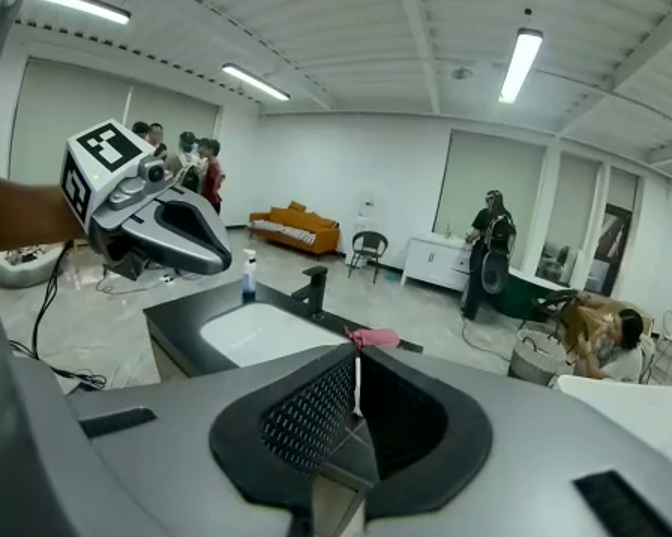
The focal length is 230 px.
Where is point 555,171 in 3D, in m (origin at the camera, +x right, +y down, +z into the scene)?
(3.235, -1.324, 2.259)

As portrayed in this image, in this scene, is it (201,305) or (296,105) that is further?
(296,105)

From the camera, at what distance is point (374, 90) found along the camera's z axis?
2816 mm

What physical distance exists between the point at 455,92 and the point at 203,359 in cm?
366.9

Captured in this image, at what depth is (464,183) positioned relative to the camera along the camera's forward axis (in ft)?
10.045

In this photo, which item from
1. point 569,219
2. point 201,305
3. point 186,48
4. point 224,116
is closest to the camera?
point 201,305

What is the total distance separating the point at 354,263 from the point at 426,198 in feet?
5.165

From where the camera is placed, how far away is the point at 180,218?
0.223m

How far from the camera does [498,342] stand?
6.712 feet

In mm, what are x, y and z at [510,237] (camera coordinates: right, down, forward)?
(1840, -275, 1984)

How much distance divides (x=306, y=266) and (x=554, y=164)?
4.124 metres

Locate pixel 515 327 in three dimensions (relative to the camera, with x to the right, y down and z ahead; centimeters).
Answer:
(219.6, 81.6, 234.2)

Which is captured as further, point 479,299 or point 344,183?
point 344,183

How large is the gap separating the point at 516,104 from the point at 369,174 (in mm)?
2537

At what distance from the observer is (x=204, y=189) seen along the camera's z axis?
8.766 ft

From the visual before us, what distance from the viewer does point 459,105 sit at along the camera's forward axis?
257.2cm

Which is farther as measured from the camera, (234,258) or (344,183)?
(344,183)

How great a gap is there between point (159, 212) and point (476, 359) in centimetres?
233.6

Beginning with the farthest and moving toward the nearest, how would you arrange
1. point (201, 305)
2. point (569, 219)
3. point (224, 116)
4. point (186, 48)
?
point (224, 116), point (569, 219), point (186, 48), point (201, 305)

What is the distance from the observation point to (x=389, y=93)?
282.3 cm

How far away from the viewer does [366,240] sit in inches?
137.14

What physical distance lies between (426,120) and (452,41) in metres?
1.722

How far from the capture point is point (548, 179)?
2343 millimetres
